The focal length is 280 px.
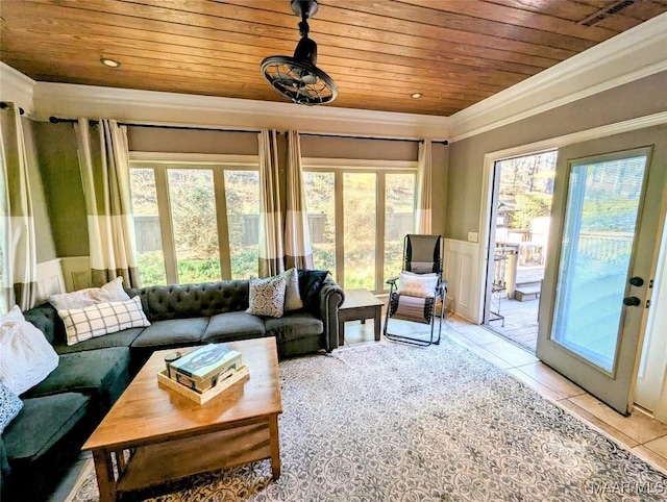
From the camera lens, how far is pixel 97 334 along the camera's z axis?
7.97 ft

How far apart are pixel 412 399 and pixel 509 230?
16.2ft

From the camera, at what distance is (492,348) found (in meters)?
3.03

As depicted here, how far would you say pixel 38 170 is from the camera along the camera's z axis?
272 centimetres

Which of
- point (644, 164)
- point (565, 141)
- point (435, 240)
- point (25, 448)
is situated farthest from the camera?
point (435, 240)

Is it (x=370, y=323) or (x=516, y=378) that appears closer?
(x=516, y=378)

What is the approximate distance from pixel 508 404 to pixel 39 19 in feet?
13.3

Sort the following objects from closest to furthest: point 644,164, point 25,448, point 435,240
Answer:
point 25,448
point 644,164
point 435,240

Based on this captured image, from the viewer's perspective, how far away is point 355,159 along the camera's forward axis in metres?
3.68

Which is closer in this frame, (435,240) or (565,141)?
(565,141)

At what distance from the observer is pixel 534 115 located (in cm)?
277

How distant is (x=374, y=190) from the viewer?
3924 mm

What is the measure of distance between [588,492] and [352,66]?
318cm

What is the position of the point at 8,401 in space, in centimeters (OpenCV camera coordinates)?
(-171, 79, 150)

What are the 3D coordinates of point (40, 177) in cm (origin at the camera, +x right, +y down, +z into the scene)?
(-282, -71, 274)

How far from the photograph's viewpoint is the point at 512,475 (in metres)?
1.60

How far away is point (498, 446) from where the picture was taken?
179 centimetres

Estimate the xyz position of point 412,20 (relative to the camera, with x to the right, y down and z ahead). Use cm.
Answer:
(49, -143, 177)

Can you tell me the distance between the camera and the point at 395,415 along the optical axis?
207 cm

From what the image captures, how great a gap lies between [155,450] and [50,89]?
3306mm

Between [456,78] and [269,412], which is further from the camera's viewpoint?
[456,78]

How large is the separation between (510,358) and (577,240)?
1275 millimetres

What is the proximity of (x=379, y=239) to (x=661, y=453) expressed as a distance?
3009mm
